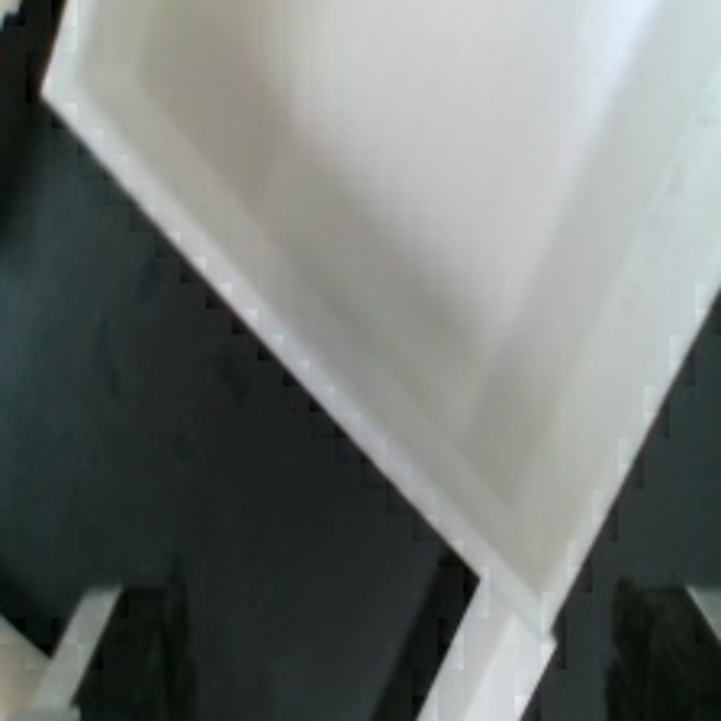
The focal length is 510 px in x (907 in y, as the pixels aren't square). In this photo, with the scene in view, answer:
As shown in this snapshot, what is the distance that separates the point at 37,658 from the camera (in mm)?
244

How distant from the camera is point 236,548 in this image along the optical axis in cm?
23.9

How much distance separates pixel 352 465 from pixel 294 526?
3.2 cm

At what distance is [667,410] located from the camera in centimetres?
22.9

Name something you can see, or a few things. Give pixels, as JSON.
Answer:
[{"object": "casing", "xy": [420, 226]}]

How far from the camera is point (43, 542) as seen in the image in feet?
0.780

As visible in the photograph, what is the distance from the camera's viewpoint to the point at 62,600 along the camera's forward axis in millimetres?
243

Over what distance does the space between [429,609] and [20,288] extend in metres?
0.199

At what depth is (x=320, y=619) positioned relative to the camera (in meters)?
0.245

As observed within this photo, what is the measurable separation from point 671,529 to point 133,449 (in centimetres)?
24.8

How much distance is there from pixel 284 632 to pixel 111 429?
3.77 inches

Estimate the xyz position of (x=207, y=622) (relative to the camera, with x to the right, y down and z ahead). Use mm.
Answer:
(-76, 73, 245)

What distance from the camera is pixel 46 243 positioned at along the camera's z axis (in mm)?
215

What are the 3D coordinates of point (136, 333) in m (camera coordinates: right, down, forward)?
(-0.099, -0.005, 0.222)

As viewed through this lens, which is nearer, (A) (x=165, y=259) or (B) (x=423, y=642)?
(A) (x=165, y=259)

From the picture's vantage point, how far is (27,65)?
8.00 inches
